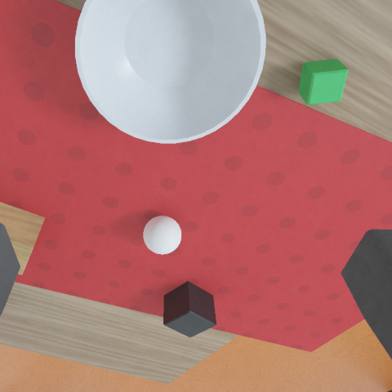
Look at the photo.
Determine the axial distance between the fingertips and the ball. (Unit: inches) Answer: about 6.2 inches
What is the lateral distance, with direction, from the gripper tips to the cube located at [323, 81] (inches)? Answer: right 4.3 inches
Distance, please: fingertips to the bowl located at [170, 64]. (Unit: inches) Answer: about 7.3 inches
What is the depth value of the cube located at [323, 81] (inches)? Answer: about 9.3 inches
